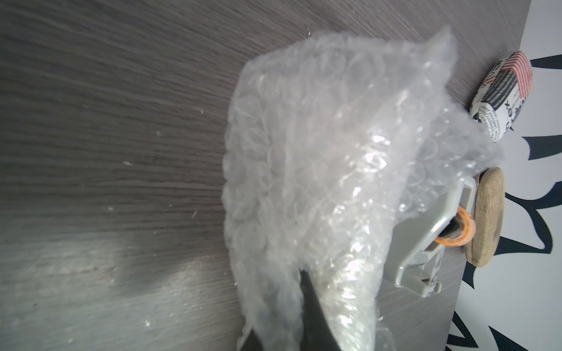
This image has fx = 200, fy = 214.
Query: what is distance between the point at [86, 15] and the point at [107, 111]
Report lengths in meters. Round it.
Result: 0.03 meters.
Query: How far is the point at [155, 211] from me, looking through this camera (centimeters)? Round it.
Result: 9 centimeters.
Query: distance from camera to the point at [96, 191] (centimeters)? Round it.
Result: 8 centimeters.
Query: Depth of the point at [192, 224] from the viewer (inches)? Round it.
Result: 4 inches.
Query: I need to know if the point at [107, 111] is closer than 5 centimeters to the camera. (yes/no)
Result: No.
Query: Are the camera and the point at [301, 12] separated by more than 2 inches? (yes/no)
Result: Yes.
